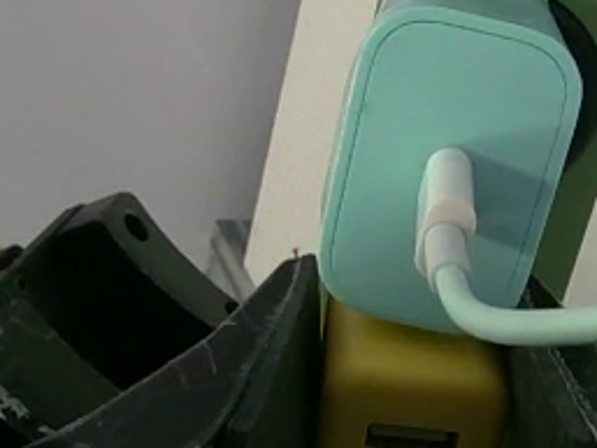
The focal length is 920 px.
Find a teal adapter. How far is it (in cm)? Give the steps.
Pixel: (463, 63)
Endpoints: (342, 119), (558, 173)
Apparent size = √((558 − 342)² + (173 − 119)²) = 223 px
Physical size ≈ 2.7 cm
Depth = focal length × physical size ÷ apparent size = 920 × 2.7 ÷ 223 = 11.1 cm
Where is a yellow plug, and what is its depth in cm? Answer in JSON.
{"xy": [412, 400], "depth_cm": 11.1}
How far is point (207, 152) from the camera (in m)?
0.59
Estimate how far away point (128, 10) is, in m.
0.52
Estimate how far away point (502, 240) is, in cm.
11.6
